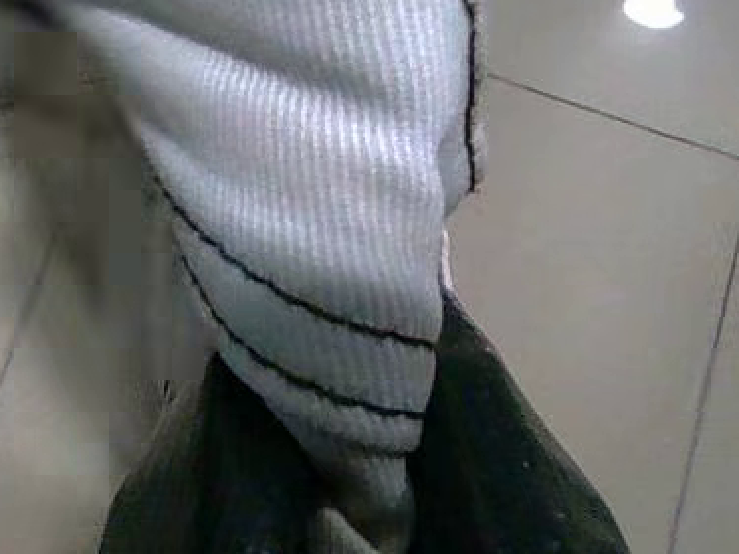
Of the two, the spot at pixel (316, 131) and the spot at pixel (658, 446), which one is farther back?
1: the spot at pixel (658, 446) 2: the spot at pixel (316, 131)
1
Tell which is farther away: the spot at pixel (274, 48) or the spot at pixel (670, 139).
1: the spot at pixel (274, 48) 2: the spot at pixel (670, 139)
2
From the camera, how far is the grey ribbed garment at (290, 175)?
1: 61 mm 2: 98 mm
1
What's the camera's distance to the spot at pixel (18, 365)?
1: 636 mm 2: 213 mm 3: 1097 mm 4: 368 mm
1
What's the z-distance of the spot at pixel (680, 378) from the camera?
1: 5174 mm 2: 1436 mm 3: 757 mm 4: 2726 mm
3
